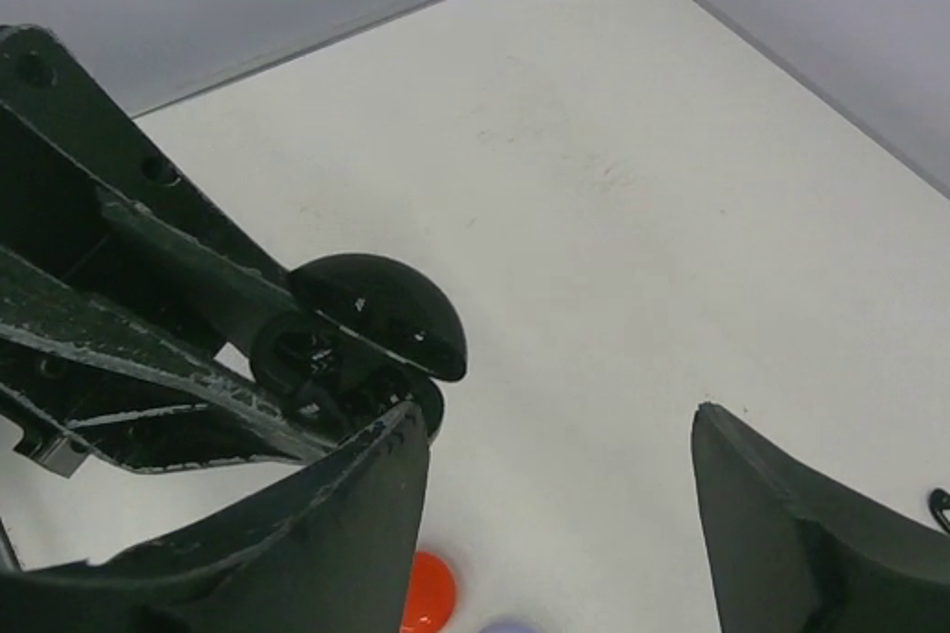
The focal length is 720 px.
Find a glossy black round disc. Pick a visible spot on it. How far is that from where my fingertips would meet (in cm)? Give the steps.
Where the fingertips would meet: at (561, 417), depth: about 14.9 cm
Glossy black round disc: at (383, 300), depth: about 16.9 cm
Ahead = object depth - fingertip depth = 16.9 - 14.9 = 2.0 cm
Right of the fingertips: about -4.2 cm
Down from the fingertips: about -2.5 cm
Straight-line distance = sqrt(ahead^2 + right^2 + down^2) = sqrt(2.0^2 + (-4.2)^2 + (-2.5)^2) = 5.3 cm
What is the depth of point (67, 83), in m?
0.170
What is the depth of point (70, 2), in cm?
57.2
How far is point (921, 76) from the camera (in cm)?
60.9
